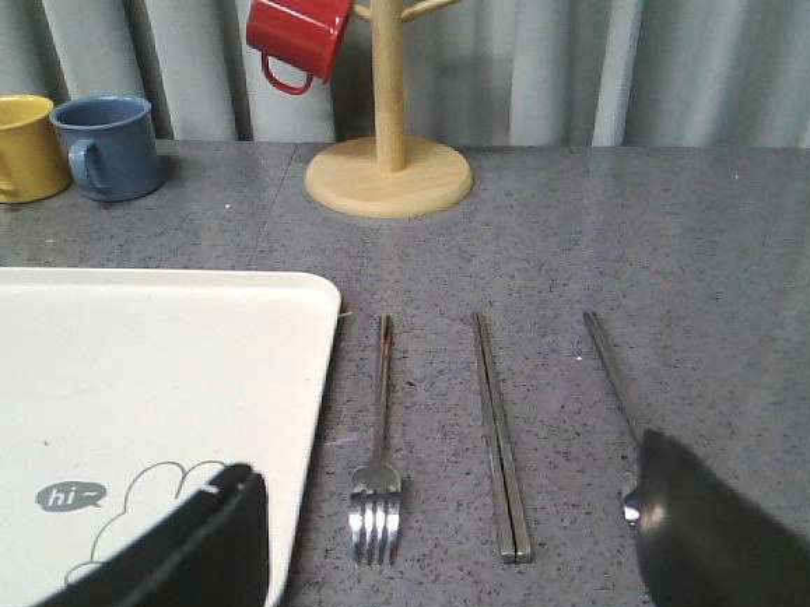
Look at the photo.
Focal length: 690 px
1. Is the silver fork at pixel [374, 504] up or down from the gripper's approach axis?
down
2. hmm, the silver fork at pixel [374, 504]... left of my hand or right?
left
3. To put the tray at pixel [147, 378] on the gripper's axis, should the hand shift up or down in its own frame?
down
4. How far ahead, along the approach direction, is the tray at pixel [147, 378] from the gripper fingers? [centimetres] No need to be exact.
26
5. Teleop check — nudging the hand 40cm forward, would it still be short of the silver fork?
No.
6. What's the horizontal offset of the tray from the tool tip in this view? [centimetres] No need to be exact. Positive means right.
-18
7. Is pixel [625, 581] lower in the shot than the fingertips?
Yes.
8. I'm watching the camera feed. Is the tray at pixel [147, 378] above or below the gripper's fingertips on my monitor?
Above.
